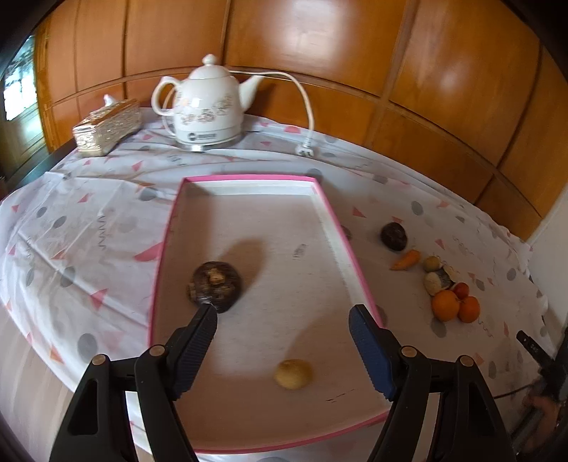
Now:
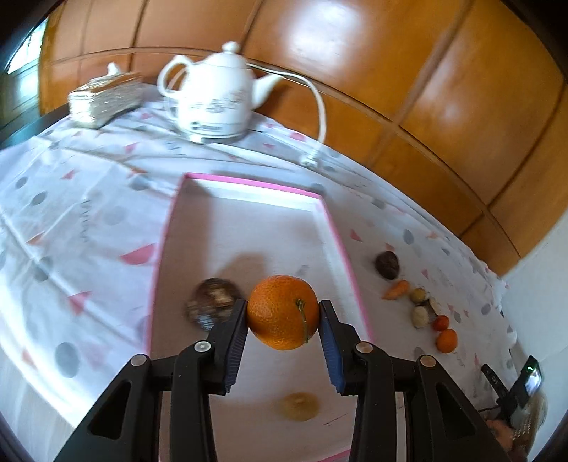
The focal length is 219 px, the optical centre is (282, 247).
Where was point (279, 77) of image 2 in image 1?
[261, 77]
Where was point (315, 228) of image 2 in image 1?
[313, 210]
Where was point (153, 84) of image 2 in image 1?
[149, 106]
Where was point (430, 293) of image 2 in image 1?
[446, 261]
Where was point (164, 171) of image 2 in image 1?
[168, 180]
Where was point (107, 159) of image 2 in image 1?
[117, 179]
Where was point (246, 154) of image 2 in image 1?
[242, 153]
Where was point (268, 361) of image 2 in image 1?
[267, 335]
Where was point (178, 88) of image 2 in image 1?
[171, 106]
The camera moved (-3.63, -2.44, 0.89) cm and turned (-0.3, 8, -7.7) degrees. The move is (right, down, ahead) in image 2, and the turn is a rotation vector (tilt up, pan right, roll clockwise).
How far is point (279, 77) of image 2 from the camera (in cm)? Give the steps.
Match in image 1: (261, 77)
Lens distortion: too large to triangulate
Depth by eye ≈ 31.7 cm
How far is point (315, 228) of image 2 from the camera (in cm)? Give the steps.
Match in image 1: (313, 210)
Lens distortion: small
Corrected for the turn = (313, 210) rotated by (0.3, -8, 7.7) degrees = (287, 212)
Parallax in x = 287 − 315 = -28 px
Pixels from centre = 287 − 282 = 5 px
Depth = (focal length × move right − pixels from centre × move ahead) ÷ parallax = (219 × (-3.63) − 5 × 0.89) ÷ (-28) = (-794.97 − 4.45) ÷ (-28) = -799.42 ÷ (-28) = 28.6 cm
